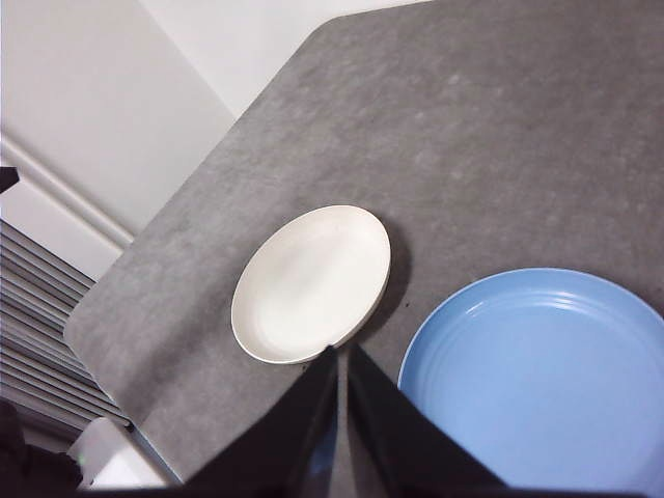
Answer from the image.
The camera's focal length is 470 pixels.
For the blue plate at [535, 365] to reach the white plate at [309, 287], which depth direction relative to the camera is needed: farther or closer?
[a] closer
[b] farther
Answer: b
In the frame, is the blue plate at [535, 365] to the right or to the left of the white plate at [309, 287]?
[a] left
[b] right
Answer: b
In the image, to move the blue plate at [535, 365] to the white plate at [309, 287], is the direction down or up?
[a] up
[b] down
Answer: a
